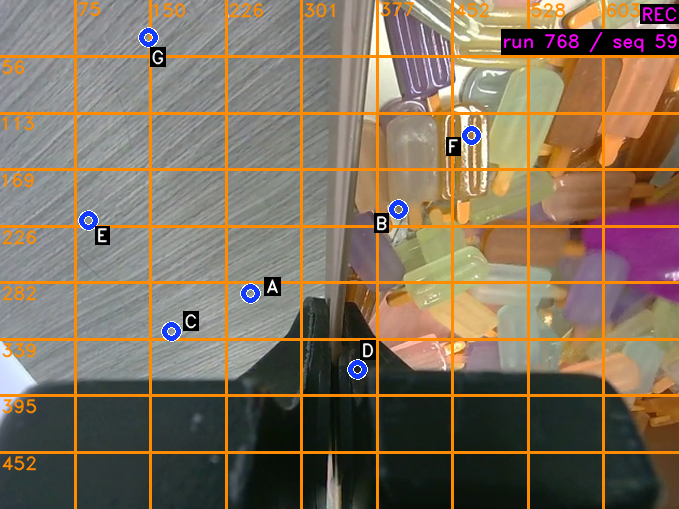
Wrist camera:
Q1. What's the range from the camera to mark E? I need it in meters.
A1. around 0.250 metres

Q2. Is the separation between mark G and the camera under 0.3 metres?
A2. yes

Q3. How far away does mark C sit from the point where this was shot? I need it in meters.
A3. around 0.264 metres

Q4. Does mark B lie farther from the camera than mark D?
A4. yes

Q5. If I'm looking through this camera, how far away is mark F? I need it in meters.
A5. around 0.136 metres

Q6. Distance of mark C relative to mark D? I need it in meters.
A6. around 0.213 metres

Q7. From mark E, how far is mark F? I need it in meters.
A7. around 0.223 metres

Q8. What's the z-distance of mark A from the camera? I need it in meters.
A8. around 0.240 metres

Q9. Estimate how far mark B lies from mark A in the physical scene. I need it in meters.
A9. around 0.121 metres

